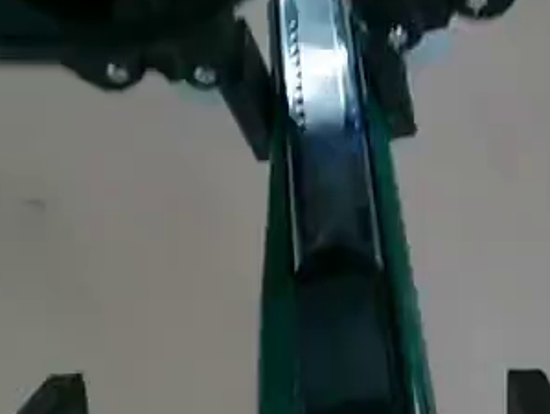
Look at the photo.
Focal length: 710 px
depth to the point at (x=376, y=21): 14 centimetres.
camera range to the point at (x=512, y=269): 56 centimetres.
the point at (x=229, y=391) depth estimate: 57 centimetres.
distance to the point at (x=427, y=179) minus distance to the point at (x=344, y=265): 43 centimetres.
